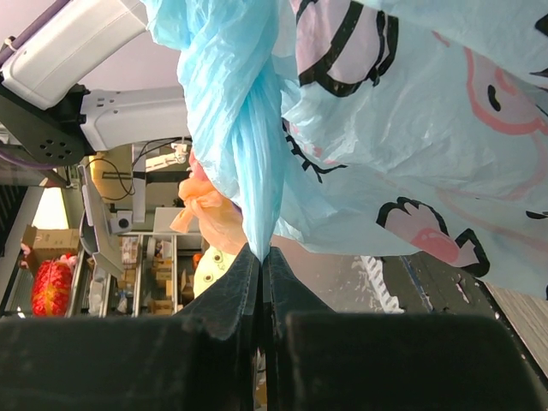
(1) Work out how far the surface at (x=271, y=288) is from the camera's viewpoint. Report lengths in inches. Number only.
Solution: 3.8
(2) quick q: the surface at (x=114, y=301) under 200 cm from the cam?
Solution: no
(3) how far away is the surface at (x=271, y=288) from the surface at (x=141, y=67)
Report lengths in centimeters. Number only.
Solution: 73.0
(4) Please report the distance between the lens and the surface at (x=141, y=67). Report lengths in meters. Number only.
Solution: 0.714
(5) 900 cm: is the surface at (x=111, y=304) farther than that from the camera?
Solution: no
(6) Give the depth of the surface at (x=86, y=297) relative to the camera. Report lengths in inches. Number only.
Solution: 150.6
